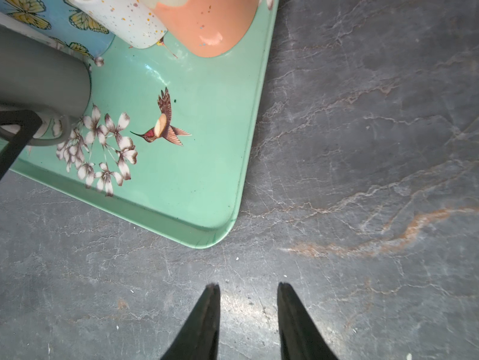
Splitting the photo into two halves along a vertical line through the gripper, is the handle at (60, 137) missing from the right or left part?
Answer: right
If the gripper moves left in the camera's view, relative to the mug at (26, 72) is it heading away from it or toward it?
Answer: toward it
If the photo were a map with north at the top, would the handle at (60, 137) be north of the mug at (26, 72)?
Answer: no
